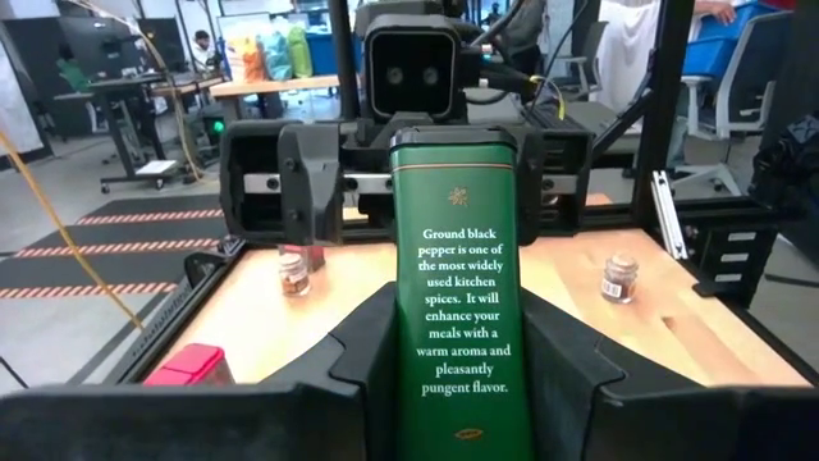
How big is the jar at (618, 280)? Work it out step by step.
Physical span ≈ 6.5 cm
Opposite edges: (616, 302), (622, 254)
Span in the image = √((622 − 616)² + (302 − 254)²) = 48 px
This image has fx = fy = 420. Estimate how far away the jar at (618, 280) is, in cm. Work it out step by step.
Distance = focal length × physical span ÷ span in the image = 420 × 6.5 ÷ 48 = 56.9 cm
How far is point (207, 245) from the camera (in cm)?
273.1
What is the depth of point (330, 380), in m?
0.059
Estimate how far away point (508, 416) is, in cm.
8.0
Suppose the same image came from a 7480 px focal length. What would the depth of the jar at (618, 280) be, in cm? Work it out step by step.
Distance = focal length × physical span ÷ span in the image = 7480 × 6.5 ÷ 48 = 1012.9 cm
